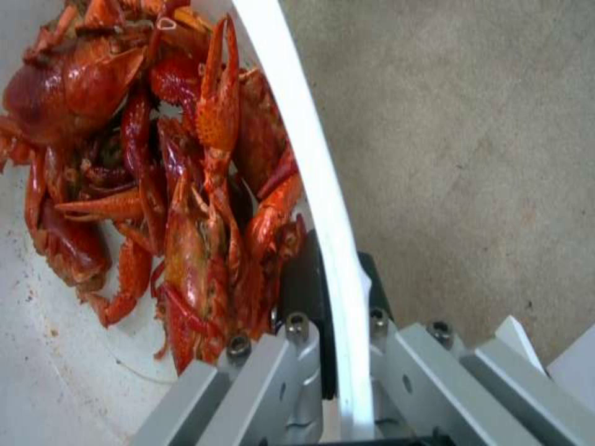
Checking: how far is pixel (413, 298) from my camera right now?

Pixel (413, 298) lies at roughly 73.5 cm from the camera.

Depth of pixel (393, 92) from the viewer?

The camera is separated from pixel (393, 92) by 66.4 cm.

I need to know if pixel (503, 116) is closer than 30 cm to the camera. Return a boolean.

false

